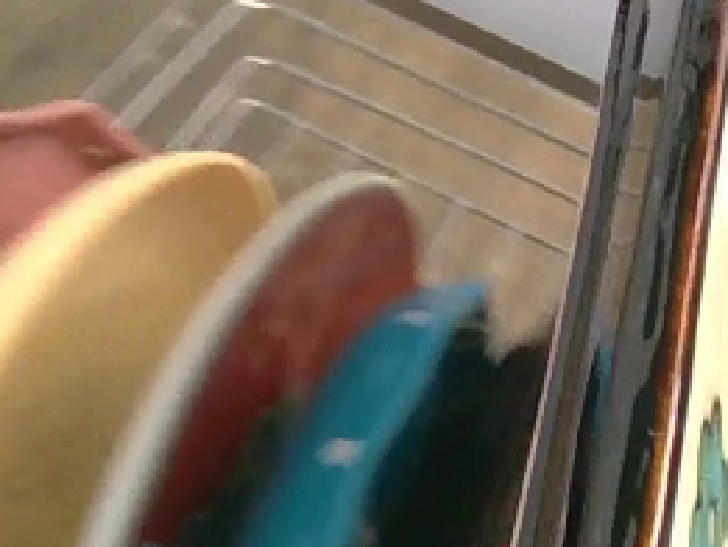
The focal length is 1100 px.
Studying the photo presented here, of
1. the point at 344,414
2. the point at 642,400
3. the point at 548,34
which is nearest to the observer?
the point at 642,400

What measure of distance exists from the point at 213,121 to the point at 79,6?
0.336ft

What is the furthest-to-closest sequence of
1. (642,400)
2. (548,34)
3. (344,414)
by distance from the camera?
(548,34) > (344,414) > (642,400)

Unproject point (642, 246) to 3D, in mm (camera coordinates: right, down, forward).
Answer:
(22, -2, 83)

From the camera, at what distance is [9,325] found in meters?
0.251

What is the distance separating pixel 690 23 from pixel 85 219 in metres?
0.203

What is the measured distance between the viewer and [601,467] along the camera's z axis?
7.9cm

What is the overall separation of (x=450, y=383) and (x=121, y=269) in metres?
0.098

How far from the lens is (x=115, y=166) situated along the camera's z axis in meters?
0.361

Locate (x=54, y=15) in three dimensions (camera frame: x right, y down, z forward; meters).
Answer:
(-0.159, -0.135, 0.607)

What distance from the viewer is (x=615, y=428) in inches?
3.06

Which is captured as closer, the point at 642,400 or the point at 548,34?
the point at 642,400

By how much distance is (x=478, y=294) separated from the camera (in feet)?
0.999

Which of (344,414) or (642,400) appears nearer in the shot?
(642,400)

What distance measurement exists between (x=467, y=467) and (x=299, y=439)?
0.138 ft

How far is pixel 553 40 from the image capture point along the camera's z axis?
0.698 meters

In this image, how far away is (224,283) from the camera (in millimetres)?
243

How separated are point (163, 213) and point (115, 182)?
0.028m

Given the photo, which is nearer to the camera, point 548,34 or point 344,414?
point 344,414

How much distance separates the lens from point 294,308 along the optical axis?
30.3cm

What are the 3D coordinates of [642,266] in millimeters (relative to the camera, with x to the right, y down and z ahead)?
(21, -1, 82)

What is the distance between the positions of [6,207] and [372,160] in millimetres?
282

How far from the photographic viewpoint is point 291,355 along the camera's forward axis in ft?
1.037
